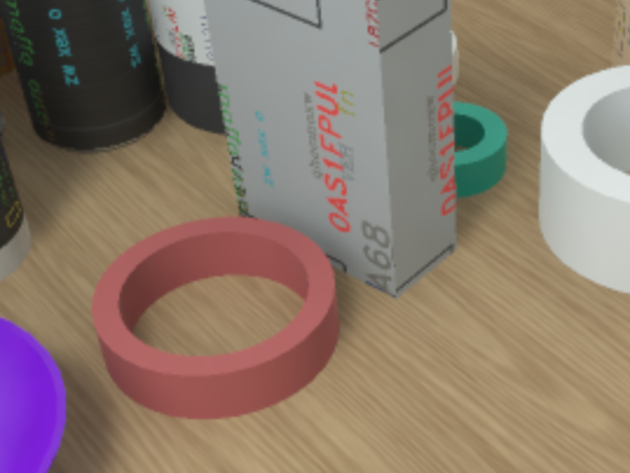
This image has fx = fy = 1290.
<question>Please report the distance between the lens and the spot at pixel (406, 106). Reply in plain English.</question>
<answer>The estimated depth of the spot at pixel (406, 106) from the camera is 50.0 cm.</answer>
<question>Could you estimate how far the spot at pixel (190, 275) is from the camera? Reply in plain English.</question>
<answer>By my estimate, the spot at pixel (190, 275) is 56.9 cm from the camera.</answer>
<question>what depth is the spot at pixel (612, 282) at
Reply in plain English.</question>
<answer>The spot at pixel (612, 282) lies at roughly 54.1 cm from the camera.</answer>
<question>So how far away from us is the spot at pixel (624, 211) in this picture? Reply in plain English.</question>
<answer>The estimated depth of the spot at pixel (624, 211) from the camera is 51.6 cm.</answer>
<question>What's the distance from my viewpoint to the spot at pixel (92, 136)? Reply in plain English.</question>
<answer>The depth of the spot at pixel (92, 136) is 64.4 cm.</answer>
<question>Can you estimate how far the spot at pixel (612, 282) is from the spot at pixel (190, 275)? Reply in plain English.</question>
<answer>Taking depth into account, the spot at pixel (190, 275) and the spot at pixel (612, 282) are 18.2 cm apart.</answer>
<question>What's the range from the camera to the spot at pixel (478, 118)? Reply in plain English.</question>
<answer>By my estimate, the spot at pixel (478, 118) is 61.9 cm from the camera.</answer>
